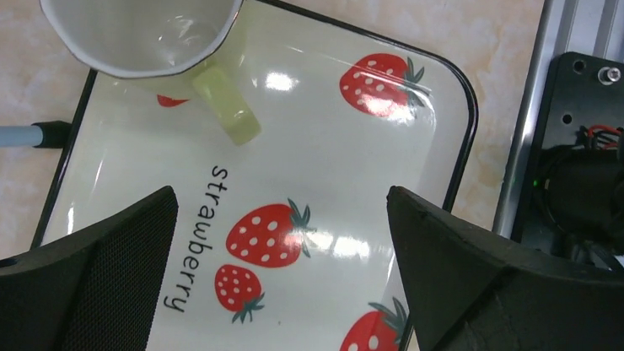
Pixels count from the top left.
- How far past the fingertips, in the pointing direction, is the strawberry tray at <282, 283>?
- Around 1.4 cm forward.
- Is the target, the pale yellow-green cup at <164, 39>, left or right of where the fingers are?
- Left, judging by the image.
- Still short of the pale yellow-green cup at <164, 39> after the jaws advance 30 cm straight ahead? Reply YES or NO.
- NO
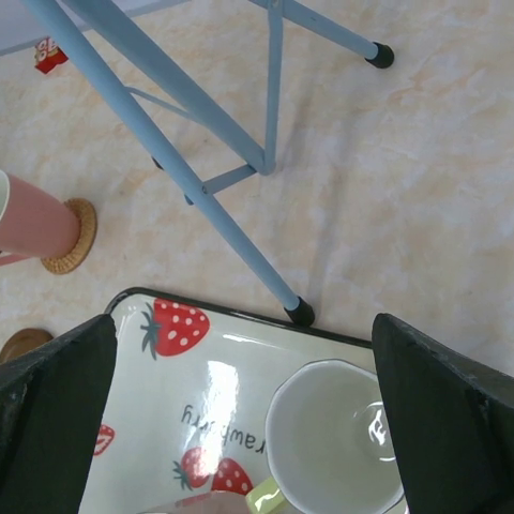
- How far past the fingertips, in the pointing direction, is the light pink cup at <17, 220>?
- Around 26.3 cm forward.
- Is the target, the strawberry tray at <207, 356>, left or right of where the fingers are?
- Left, judging by the image.
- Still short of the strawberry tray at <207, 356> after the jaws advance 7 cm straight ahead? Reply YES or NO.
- YES
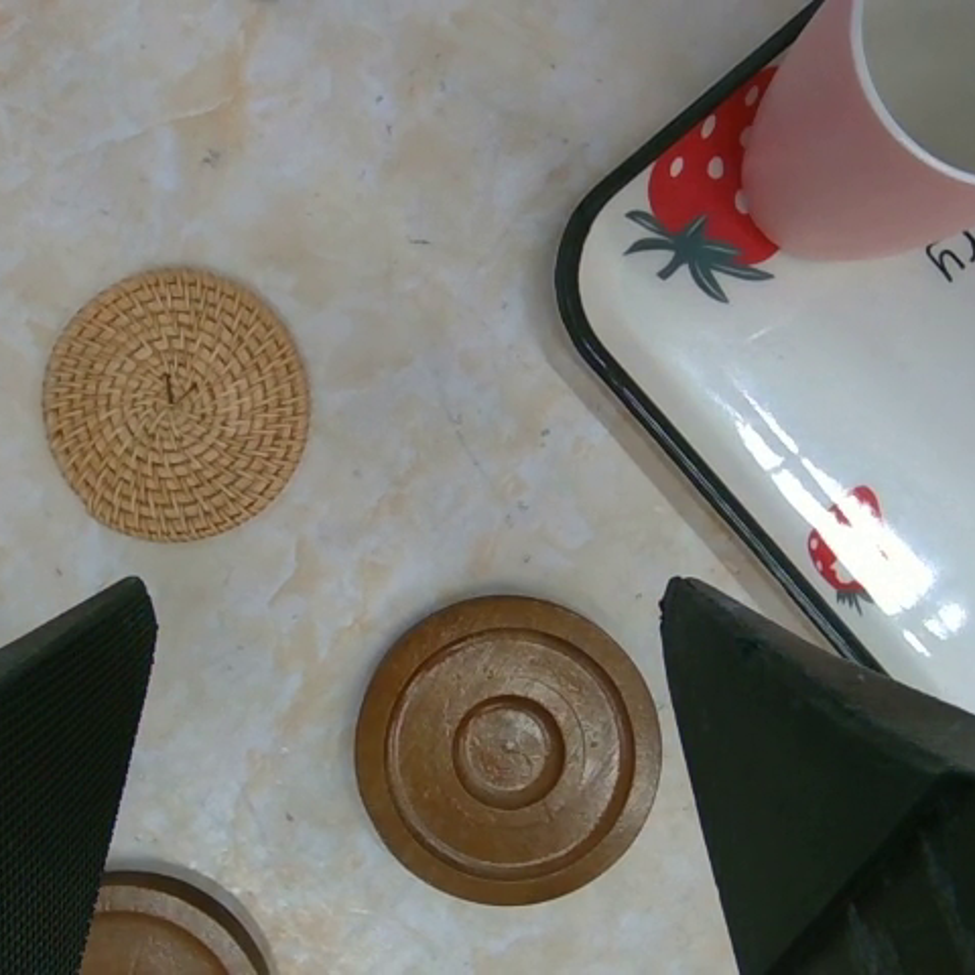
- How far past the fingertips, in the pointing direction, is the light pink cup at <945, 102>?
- Around 20.1 cm forward.
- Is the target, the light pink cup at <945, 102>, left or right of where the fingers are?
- Right, judging by the image.
